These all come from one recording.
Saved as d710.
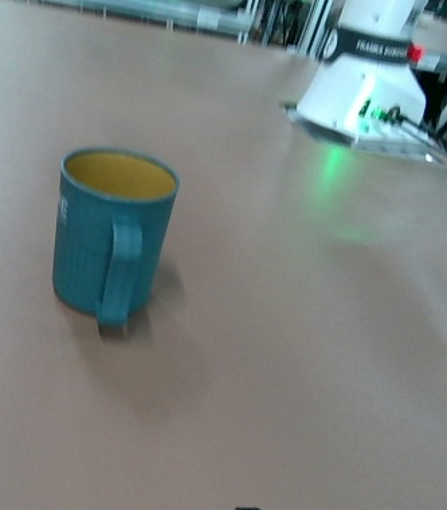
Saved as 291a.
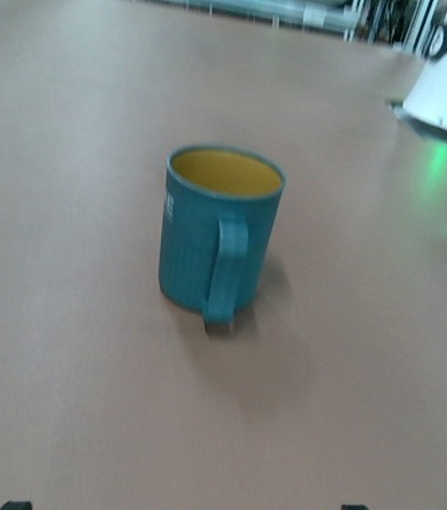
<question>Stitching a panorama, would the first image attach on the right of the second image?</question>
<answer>yes</answer>
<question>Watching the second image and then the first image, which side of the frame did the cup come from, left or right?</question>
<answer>right</answer>
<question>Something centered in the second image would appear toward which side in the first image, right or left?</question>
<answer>left</answer>
